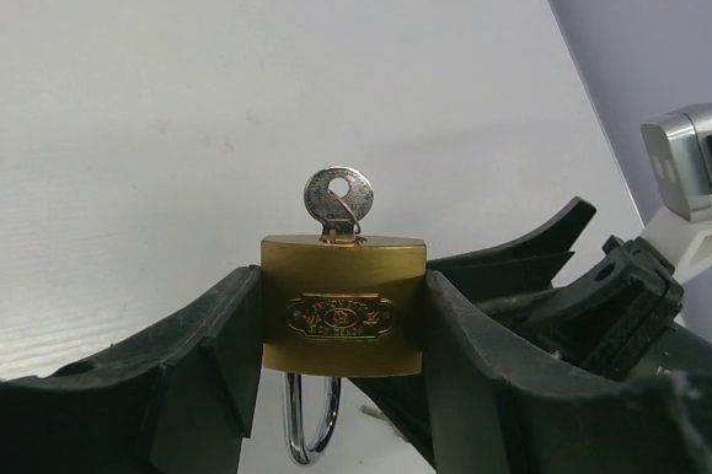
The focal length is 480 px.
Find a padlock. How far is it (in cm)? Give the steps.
Pixel: (342, 287)
Endpoints: (343, 167), (343, 376)
Size in pixels = 376 - 167 = 209 px
Physical size ≈ 5.9 cm
Distance = focal length × physical size / size in pixels = 480 × 5.9 / 209 = 13.6 cm
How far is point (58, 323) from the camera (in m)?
0.264
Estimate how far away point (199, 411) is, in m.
0.091
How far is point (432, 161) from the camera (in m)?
0.437
